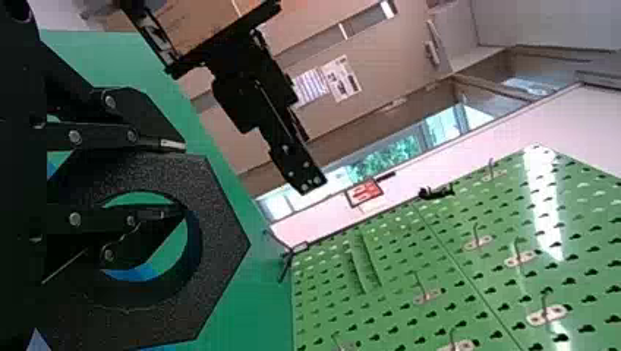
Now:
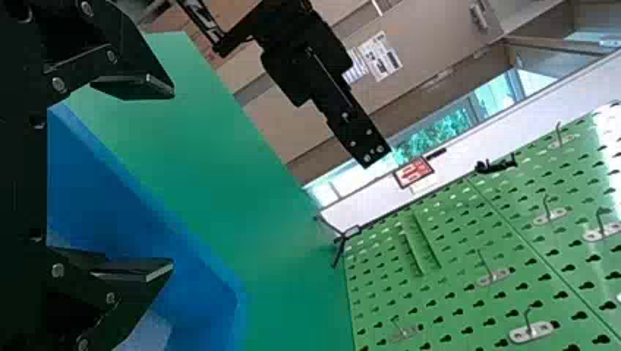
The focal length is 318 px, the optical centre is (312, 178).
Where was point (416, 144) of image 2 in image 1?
[371, 164]
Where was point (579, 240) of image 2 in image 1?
[501, 265]
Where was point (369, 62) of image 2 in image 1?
[331, 82]
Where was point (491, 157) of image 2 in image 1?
[433, 184]
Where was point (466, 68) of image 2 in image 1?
[419, 98]
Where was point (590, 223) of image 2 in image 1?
[510, 250]
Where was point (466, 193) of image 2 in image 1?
[409, 217]
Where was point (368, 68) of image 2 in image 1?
[329, 88]
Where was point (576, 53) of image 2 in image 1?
[510, 97]
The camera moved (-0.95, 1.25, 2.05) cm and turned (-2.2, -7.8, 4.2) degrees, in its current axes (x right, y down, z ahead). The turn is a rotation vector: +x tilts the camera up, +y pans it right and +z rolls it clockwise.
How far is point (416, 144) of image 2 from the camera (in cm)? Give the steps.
In image 1: (371, 164)
Lens distortion: small
Without the rotation = (371, 164) rotated by (2.2, 7.8, -4.2) degrees = (416, 145)
Parallax in y = 145 - 144 = 1 px, too small to triangulate
Depth by eye ≈ 317.4 cm
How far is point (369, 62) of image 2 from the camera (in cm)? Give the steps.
In image 1: (331, 82)
Lens distortion: small
Without the rotation = (331, 82) rotated by (2.2, 7.8, -4.2) degrees = (368, 64)
Parallax in y = 64 - 62 = 2 px, too small to triangulate
Depth by eye ≈ 219.7 cm
